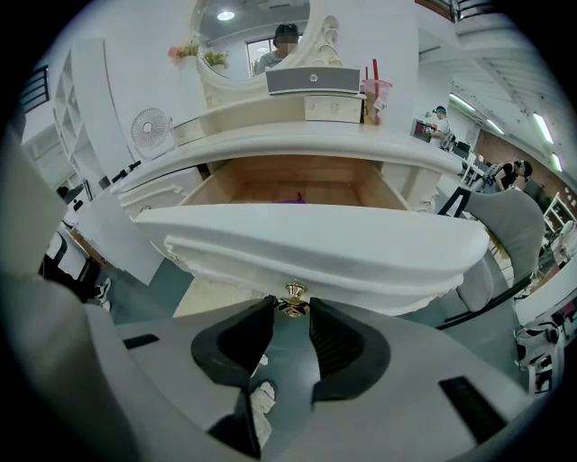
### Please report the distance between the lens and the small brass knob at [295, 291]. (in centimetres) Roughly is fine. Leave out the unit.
11

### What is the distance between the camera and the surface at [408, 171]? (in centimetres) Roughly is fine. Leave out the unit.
19

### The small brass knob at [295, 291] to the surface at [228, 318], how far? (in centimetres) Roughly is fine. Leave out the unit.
6

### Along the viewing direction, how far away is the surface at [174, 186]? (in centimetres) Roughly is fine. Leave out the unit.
23

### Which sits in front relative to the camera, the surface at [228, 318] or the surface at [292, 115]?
surface at [228, 318]

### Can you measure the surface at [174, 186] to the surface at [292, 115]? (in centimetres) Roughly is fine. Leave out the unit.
44

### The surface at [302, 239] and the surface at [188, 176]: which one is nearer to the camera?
surface at [302, 239]

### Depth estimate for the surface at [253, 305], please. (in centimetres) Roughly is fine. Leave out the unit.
9

